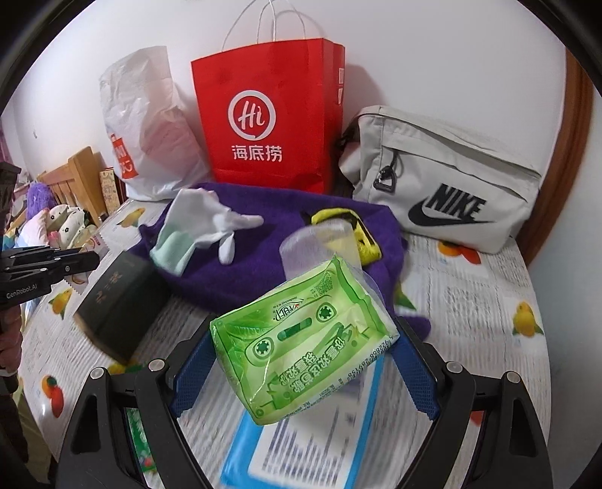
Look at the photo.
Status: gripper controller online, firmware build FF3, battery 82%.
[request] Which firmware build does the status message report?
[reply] Build FF3
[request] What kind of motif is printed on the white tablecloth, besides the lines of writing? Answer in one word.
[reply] Fruit
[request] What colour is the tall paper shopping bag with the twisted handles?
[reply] The paper shopping bag is red.
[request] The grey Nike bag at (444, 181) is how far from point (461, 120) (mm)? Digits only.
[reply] 179
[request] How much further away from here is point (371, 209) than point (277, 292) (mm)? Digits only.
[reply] 217
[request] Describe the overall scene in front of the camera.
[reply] A gripper holds a green plastic-wrapped pack above a table covered with a printed white cloth. On the table are a purple cloth, a dark box, a red paper bag, a white plastic bag and a pale Nike bag. Another dark gripper-like device reaches in from the left, and a wooden chair or bed frame is visible in the background.
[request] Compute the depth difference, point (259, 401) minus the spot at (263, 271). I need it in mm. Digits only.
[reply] -206
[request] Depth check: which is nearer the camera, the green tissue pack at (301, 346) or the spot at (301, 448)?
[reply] green tissue pack
